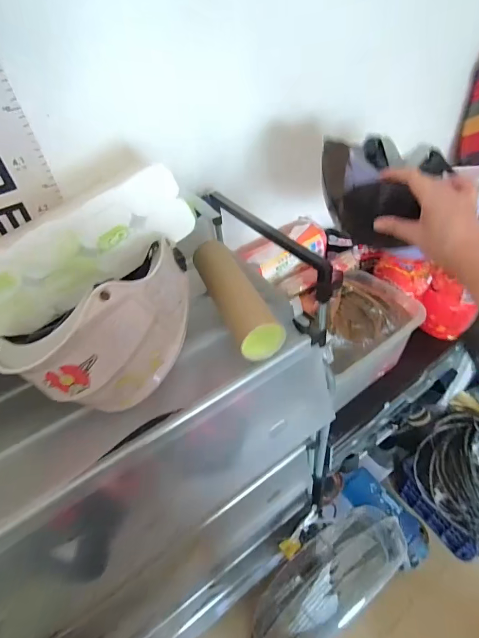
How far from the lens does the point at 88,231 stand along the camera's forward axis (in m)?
0.43

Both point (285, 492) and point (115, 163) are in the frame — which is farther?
point (285, 492)

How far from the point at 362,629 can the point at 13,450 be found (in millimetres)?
1339

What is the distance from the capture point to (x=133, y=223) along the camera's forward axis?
1.481 ft

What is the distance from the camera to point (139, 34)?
0.49 meters

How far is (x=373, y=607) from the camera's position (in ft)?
4.16

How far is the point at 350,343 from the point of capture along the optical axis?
0.71 m

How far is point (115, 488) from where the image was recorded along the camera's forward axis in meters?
0.47

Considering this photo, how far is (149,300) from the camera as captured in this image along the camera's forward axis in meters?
0.40

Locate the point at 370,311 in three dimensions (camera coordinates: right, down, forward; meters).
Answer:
(0.264, -0.018, 0.735)

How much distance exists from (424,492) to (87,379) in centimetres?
130.0

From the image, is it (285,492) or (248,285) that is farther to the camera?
(285,492)

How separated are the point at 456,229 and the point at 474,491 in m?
1.11

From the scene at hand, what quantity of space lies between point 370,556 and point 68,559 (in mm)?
943

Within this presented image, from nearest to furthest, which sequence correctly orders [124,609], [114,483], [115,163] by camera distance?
[114,483]
[115,163]
[124,609]

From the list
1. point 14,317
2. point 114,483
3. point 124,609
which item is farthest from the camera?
point 124,609

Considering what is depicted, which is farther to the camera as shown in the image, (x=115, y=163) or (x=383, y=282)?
(x=383, y=282)

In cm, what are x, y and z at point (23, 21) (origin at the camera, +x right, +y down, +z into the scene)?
(-24.8, -34.3, 40.1)

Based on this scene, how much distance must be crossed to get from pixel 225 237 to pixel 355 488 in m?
1.04

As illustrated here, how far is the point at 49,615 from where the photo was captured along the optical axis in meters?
0.54

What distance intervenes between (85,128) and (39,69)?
0.271 ft

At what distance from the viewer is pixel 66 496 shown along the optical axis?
423 millimetres

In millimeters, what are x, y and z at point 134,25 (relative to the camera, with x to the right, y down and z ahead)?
(-144, -404, 480)
